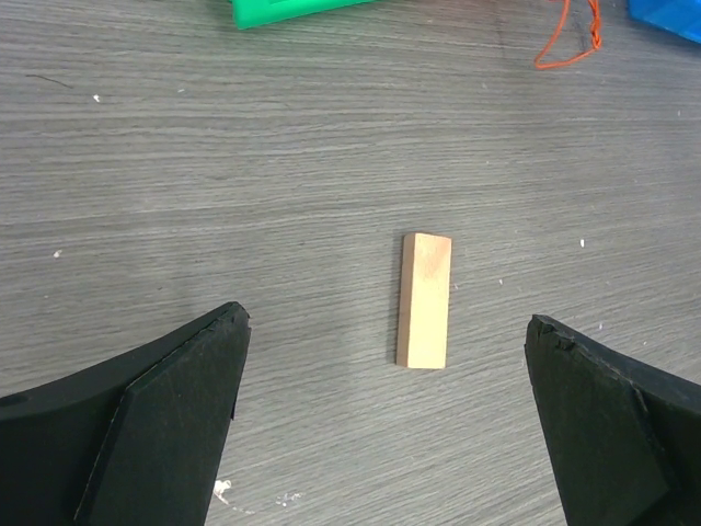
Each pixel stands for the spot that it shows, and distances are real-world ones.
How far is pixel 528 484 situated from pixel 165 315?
0.239 metres

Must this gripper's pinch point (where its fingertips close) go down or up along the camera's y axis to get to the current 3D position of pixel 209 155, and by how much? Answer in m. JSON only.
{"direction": "up", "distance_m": 0.072}

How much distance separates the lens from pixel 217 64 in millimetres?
247

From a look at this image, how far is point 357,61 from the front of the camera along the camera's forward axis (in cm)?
27.6

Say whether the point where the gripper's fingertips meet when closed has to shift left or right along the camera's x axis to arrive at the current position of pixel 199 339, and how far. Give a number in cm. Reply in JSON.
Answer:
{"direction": "left", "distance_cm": 4.7}

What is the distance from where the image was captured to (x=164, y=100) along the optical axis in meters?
0.237

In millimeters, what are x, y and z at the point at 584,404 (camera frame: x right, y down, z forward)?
(51, 31, 99)

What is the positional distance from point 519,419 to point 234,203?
0.216 metres

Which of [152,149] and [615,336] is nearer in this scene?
[152,149]

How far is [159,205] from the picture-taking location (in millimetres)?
231

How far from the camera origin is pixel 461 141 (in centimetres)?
29.7

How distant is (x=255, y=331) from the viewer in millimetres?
241

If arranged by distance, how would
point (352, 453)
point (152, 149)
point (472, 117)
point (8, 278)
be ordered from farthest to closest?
1. point (472, 117)
2. point (352, 453)
3. point (152, 149)
4. point (8, 278)

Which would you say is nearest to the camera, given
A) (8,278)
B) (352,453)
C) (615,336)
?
(8,278)

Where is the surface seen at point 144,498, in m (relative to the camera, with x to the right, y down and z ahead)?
(-0.038, 0.044, 0.092)

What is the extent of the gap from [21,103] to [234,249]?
10.7 centimetres

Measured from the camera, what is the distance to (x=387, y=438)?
261 millimetres

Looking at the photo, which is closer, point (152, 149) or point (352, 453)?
point (152, 149)

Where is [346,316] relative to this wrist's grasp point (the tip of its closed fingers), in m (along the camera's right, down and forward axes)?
(-0.013, 0.010, 0.110)

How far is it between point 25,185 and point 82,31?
0.249ft

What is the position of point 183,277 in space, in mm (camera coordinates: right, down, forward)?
(-78, 7, 232)

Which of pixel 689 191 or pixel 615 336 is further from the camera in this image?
pixel 689 191

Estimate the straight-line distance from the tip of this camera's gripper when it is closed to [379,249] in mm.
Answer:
124

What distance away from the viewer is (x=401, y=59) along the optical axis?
0.939ft

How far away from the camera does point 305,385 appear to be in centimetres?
24.8

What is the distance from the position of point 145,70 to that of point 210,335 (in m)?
0.169

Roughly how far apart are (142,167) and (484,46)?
22.7 centimetres
